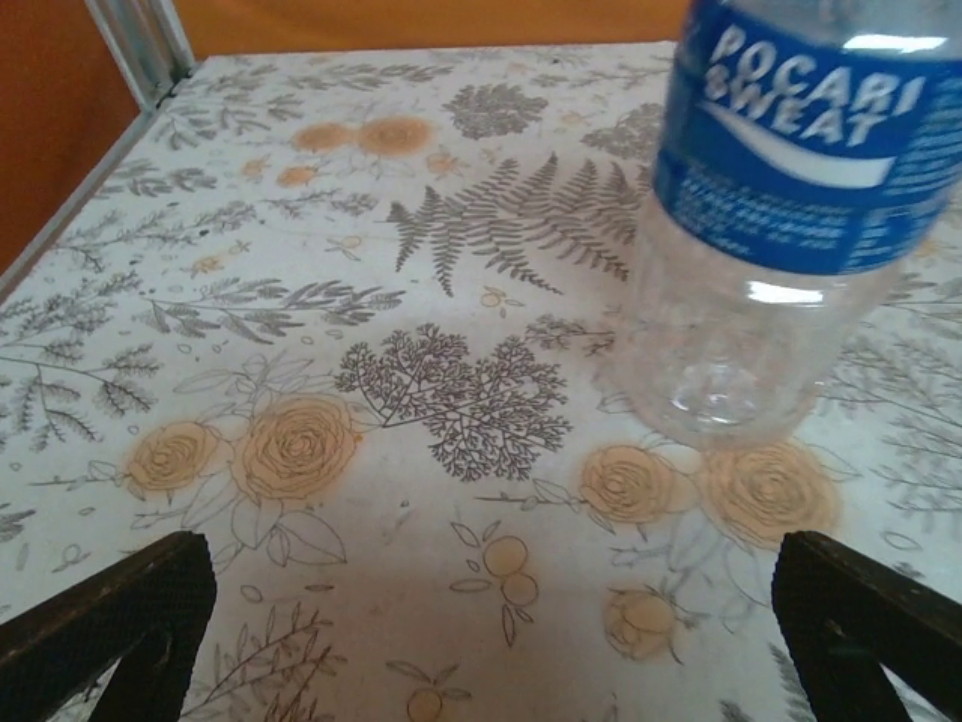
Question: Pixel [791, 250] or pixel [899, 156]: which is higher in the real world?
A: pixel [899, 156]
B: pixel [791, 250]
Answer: A

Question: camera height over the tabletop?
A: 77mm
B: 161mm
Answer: B

